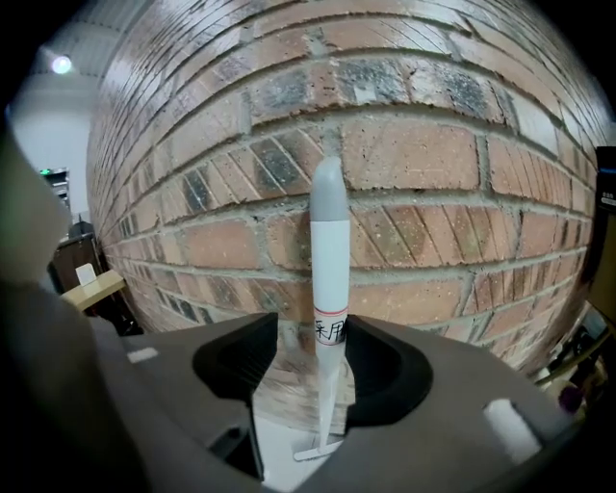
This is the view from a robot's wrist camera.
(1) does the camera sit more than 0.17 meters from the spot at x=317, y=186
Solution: No
